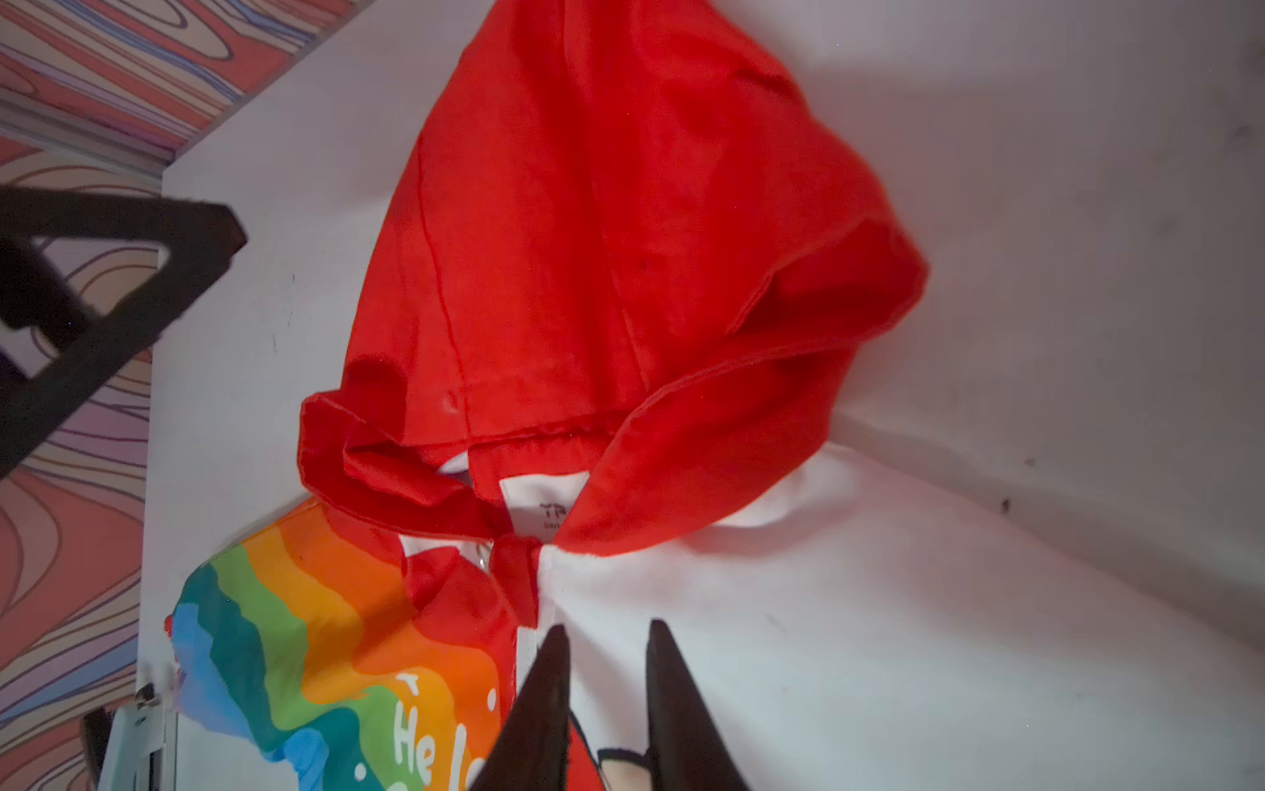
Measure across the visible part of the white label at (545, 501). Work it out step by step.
Real size ~ 2.8 cm
Opposite edges: (544, 474), (547, 542)
Apparent size = sqrt((547 - 544)**2 + (542 - 474)**2) = 68 px
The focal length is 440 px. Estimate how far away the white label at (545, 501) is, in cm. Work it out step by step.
Depth = focal length * real size / apparent size = 440 * 2.8 / 68 = 18.1 cm
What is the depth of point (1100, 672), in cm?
11.0
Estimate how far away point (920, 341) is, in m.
0.134
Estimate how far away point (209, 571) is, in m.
0.338
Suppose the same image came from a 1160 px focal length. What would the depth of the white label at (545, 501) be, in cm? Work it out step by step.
Depth = focal length * real size / apparent size = 1160 * 2.8 / 68 = 47.8 cm
